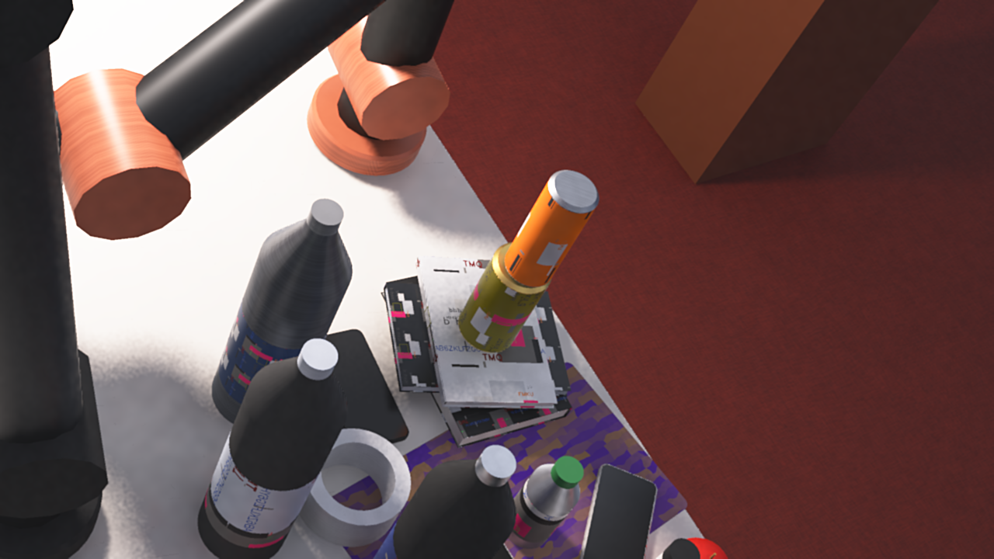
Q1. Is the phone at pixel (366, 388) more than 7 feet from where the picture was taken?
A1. nope

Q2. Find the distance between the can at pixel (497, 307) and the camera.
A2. 5.0 feet

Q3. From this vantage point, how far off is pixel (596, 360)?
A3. 8.7 feet

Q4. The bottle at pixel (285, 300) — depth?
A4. 4.3 feet

